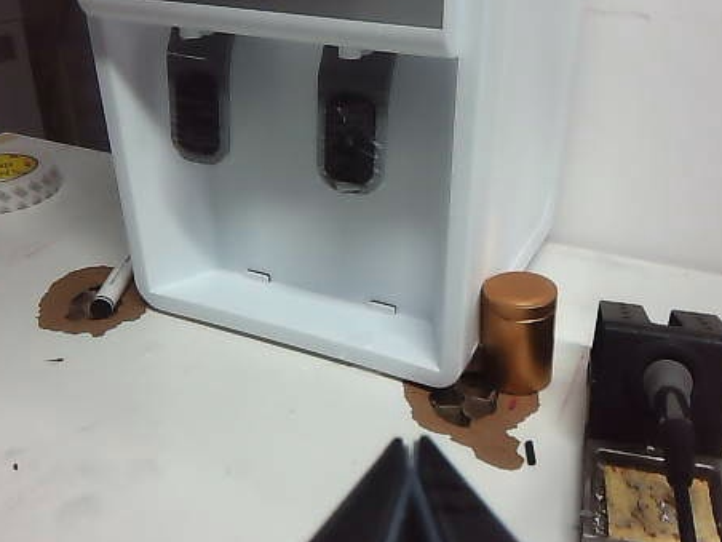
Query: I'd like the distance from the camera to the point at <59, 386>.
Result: 0.47 m.
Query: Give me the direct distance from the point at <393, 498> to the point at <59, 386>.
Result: 0.43 m.
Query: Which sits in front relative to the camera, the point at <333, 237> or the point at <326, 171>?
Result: The point at <326, 171>.
